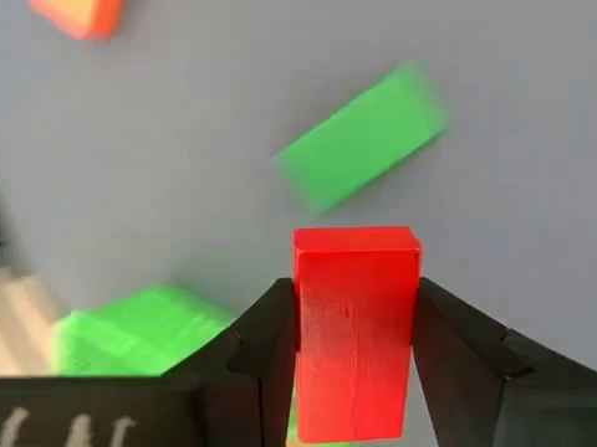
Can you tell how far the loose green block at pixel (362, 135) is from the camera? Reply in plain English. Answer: From the viewpoint of this photo, the loose green block at pixel (362, 135) is 5.6 inches away.
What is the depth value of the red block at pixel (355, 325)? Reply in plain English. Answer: The depth of the red block at pixel (355, 325) is 3.6 inches.
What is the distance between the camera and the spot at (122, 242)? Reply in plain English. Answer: The spot at (122, 242) sits 8.6 inches from the camera.
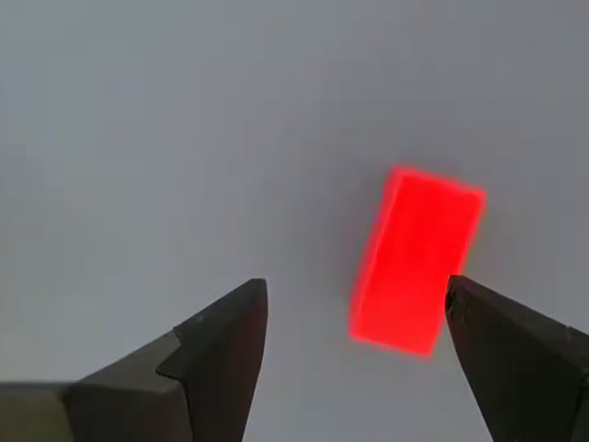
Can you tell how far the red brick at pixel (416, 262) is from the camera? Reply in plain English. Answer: From the viewpoint of this photo, the red brick at pixel (416, 262) is 5.3 inches away.
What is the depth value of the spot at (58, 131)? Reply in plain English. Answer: The depth of the spot at (58, 131) is 6.8 inches.
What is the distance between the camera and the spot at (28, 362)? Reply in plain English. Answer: The spot at (28, 362) sits 7.7 inches from the camera.
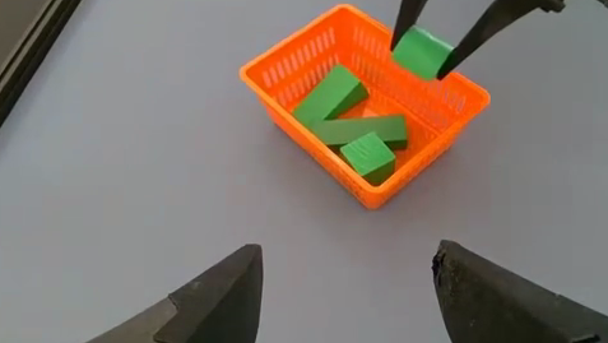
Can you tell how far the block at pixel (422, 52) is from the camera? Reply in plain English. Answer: From the viewpoint of this photo, the block at pixel (422, 52) is 10.2 inches away.
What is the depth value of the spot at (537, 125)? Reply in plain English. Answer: The depth of the spot at (537, 125) is 13.1 inches.
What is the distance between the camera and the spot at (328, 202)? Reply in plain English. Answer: The spot at (328, 202) sits 12.5 inches from the camera.
